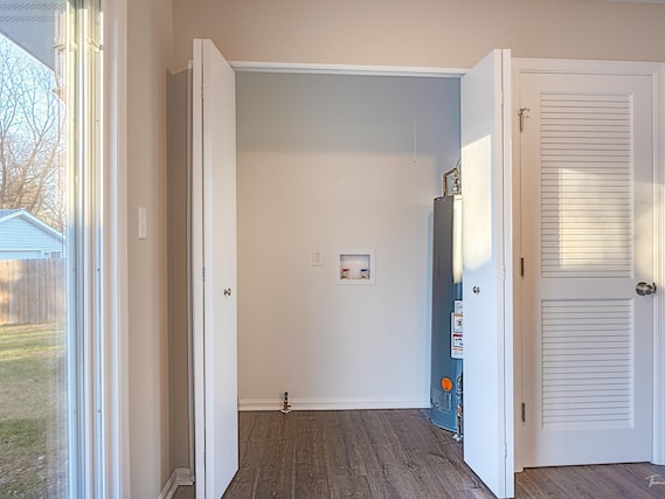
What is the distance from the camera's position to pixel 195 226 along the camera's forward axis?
1940 millimetres

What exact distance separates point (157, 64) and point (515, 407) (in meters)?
2.46

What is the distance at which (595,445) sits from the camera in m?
2.37

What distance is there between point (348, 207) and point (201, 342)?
1696mm

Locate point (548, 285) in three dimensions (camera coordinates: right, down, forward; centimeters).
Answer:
(116, 20, 233)

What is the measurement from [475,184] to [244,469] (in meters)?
1.96

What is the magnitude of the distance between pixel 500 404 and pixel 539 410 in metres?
0.44

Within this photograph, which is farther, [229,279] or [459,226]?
[459,226]

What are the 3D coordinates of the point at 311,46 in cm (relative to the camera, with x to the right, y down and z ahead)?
(-11, -108, 231)

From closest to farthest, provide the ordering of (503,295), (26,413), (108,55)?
(26,413) < (108,55) < (503,295)

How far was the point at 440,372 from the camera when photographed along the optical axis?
10.0 feet

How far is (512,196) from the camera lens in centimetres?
225

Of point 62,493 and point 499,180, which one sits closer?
point 62,493

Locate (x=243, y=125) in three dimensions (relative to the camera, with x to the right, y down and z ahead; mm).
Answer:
(-662, -925, 3253)

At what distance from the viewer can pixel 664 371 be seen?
2390mm

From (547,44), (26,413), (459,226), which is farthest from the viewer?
(459,226)

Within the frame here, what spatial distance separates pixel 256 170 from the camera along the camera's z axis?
10.7ft

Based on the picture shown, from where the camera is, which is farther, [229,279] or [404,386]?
[404,386]

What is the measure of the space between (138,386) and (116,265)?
549mm

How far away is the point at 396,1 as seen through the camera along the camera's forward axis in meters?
2.34

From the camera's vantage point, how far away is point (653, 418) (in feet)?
7.84

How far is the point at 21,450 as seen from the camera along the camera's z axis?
1188mm

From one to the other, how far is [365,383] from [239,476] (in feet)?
4.14
